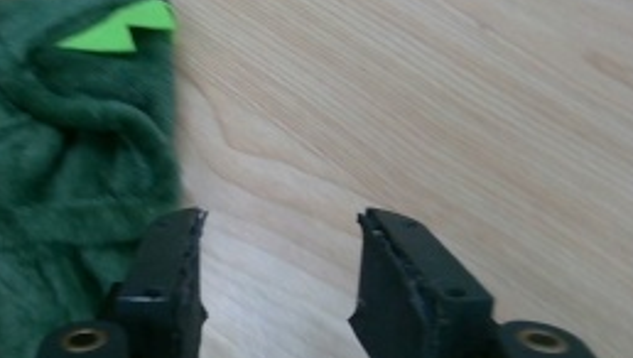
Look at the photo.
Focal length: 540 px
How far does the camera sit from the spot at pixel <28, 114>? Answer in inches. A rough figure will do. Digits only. 6
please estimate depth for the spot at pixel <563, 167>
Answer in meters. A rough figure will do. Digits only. 0.18
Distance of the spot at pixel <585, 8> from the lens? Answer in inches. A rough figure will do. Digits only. 9
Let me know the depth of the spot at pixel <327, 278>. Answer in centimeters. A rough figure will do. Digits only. 15
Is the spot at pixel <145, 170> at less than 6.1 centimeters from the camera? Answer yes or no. No.
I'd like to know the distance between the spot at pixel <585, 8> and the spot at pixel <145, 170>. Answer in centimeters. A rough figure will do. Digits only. 17
